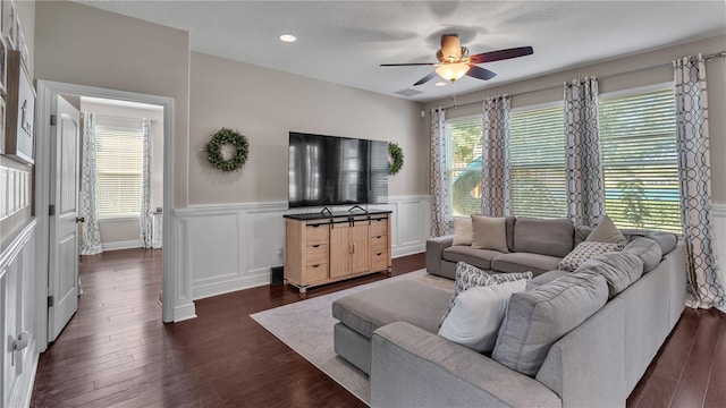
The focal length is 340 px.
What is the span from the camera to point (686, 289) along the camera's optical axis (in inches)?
141

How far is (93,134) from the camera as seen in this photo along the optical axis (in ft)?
20.8

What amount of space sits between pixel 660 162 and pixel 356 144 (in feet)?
12.0

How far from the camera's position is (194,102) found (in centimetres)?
385

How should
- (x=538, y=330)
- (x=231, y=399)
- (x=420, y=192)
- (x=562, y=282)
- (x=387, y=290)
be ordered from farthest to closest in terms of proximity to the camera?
(x=420, y=192)
(x=387, y=290)
(x=231, y=399)
(x=562, y=282)
(x=538, y=330)

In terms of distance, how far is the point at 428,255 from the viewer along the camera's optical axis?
15.6ft

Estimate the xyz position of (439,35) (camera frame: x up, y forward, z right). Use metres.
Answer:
(1.68, 3.39, 0.76)

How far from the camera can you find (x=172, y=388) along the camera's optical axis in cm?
220

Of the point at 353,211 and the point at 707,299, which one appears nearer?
the point at 707,299

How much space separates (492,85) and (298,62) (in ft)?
9.72

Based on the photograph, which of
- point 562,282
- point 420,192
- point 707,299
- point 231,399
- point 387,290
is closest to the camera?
point 562,282

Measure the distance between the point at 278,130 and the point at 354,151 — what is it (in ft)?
3.62

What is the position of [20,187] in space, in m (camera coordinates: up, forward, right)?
(0.10, 2.00, -2.00)

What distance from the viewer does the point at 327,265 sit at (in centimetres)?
431

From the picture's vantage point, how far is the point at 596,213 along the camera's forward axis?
425 centimetres

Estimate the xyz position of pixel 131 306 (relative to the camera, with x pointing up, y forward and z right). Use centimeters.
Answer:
(-110, 365, -248)

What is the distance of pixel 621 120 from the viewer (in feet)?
13.6

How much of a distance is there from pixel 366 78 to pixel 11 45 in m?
3.76

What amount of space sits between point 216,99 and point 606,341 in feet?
13.7

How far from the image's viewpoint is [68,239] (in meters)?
3.23

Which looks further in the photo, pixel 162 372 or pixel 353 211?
pixel 353 211

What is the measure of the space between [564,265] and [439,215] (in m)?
2.78

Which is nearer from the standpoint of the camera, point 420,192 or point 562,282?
point 562,282
